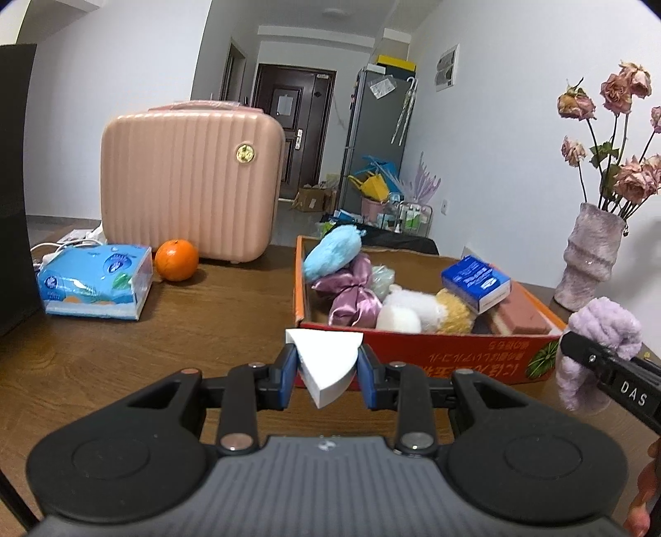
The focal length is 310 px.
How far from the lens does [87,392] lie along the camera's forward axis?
0.20 metres

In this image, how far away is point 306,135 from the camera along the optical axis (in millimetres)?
4332

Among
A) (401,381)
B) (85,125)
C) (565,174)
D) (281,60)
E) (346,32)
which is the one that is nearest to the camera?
(401,381)

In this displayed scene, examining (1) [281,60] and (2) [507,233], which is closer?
(2) [507,233]

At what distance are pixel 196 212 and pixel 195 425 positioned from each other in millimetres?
411

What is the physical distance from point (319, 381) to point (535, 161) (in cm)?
130.5

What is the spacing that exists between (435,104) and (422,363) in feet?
7.93

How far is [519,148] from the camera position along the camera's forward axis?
1.08 metres

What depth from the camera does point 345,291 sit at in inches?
13.66

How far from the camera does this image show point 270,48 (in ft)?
11.96

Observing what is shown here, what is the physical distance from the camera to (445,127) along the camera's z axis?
1.89m

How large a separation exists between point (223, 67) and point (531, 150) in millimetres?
3080

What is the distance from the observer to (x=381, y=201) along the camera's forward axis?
8.354 feet

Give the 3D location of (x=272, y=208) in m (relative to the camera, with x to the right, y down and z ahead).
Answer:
(-0.085, -0.103, 0.458)

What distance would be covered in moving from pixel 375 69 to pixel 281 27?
2.08 m

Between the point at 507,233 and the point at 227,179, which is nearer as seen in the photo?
the point at 227,179

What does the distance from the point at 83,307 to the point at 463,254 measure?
1.63 m

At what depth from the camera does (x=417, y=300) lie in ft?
1.17

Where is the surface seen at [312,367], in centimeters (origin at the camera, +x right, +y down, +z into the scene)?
(-0.7, 4.0, 13.3)

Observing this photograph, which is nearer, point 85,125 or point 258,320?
point 258,320

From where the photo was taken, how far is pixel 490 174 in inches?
52.68

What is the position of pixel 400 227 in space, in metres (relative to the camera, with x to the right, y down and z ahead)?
(0.488, -0.329, 2.043)

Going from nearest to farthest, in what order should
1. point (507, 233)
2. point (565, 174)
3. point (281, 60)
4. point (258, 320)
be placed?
1. point (258, 320)
2. point (565, 174)
3. point (507, 233)
4. point (281, 60)
